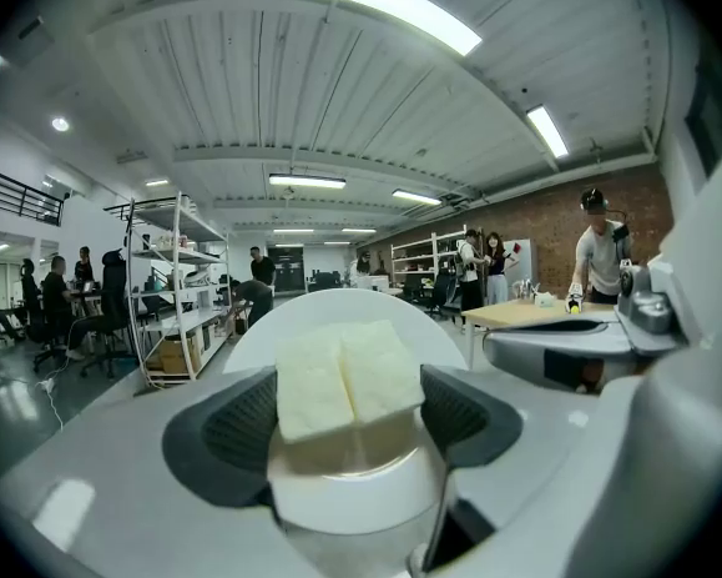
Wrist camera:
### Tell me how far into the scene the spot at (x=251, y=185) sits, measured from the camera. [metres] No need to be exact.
~2.5 metres.

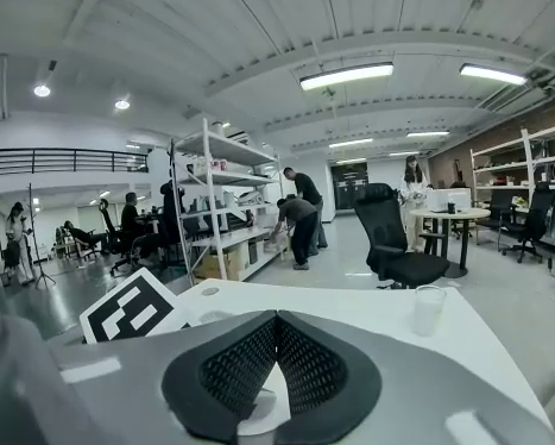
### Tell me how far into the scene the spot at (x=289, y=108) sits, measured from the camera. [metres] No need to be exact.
~2.8 metres.

